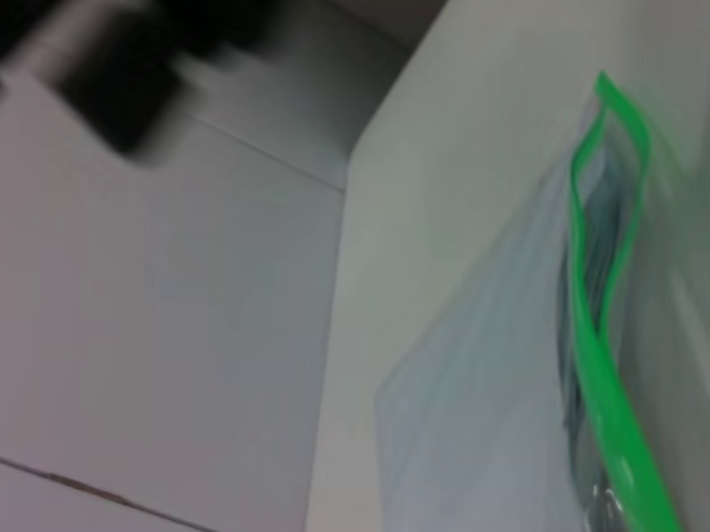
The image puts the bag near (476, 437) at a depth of 367 millimeters.
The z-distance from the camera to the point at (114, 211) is 615 millimeters.
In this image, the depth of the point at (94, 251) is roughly 578 millimeters.
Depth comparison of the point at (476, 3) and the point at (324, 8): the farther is the point at (324, 8).
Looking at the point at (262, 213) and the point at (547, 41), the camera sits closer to the point at (547, 41).
